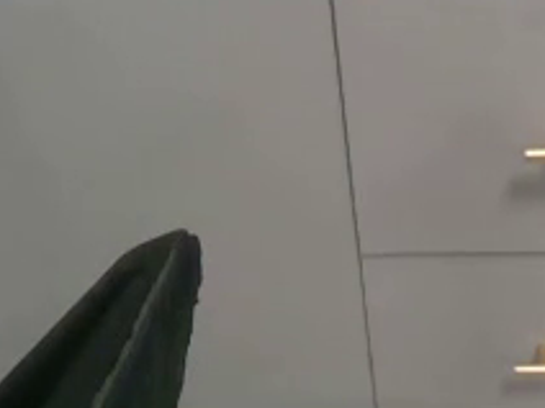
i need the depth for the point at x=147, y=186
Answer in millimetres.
677 millimetres.
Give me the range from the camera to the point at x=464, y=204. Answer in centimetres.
63.3 centimetres.
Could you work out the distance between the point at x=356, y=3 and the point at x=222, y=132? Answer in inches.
5.6 inches.
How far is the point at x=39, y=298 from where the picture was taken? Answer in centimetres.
76.6 centimetres.
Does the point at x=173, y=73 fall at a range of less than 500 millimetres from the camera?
No.
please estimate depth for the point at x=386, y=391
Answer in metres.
0.766 metres.
